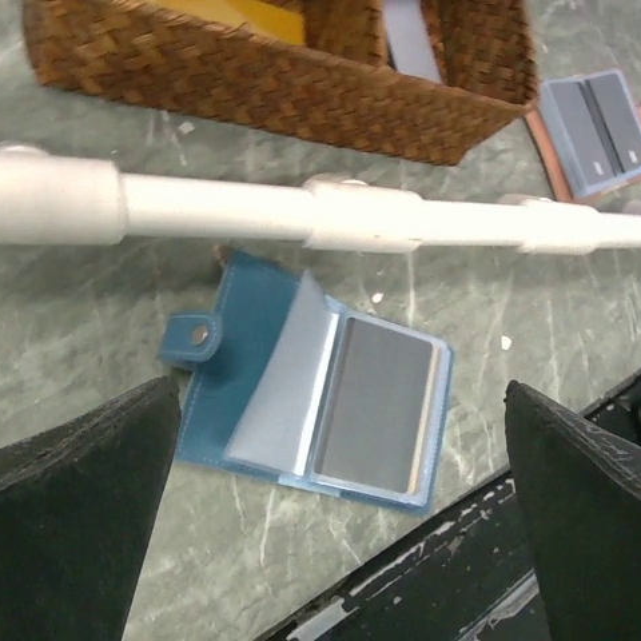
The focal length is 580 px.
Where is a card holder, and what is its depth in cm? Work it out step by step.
Pixel: (317, 399)
Endpoints: (280, 484), (325, 296)
Apparent size = sqrt((325 - 280)**2 + (484 - 296)**2) = 193 px
Physical size ~ 10.0 cm
Distance from the camera = focal length * physical size / apparent size = 580 * 10.0 / 193 = 30.1 cm
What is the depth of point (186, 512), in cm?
27.3
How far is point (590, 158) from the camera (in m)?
0.47
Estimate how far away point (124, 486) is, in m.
0.11
